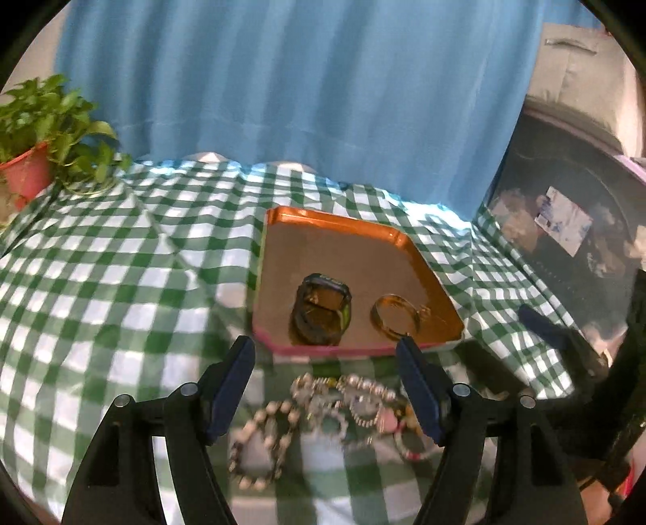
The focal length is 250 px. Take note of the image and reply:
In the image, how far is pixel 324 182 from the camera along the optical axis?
1.812 ft

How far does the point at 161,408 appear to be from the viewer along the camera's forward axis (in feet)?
0.204

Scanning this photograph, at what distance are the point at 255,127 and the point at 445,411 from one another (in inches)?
21.25

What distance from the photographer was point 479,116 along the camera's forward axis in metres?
0.435

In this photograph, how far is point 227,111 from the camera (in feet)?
1.395

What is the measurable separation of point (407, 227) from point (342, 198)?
0.484 feet

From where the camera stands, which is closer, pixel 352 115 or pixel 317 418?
pixel 317 418

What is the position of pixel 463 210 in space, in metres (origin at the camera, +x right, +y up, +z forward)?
(0.390, 0.176, 0.601)

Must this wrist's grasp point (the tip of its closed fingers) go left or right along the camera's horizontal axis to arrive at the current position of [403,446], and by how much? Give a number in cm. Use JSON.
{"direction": "right", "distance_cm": 6.9}

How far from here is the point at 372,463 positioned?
15.3 cm

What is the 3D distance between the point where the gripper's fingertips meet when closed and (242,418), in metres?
0.101

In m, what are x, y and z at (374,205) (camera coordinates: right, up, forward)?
(0.108, 0.146, 0.514)

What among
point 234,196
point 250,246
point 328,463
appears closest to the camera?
point 328,463

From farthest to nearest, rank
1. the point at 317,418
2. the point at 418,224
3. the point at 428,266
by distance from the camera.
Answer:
the point at 418,224 > the point at 428,266 > the point at 317,418

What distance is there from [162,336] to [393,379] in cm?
22.2

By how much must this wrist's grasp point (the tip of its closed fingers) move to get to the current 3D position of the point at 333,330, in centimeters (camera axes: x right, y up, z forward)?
(1.0, -1.9, 10.0)

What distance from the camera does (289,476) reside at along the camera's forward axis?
0.133 m

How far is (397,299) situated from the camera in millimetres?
307

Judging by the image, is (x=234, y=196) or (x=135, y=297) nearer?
(x=135, y=297)

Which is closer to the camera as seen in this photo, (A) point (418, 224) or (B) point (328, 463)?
(B) point (328, 463)

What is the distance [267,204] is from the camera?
15.85 inches

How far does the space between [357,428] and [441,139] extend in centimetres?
58.0

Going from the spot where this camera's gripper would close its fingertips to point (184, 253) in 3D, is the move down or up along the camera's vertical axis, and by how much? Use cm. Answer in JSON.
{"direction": "up", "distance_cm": 5.9}

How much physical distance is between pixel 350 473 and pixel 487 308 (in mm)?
340

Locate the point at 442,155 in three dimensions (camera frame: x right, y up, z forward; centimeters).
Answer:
(28.2, 28.0, 49.5)

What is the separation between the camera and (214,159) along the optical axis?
51.1cm

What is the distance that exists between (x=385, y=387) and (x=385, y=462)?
7.4 cm
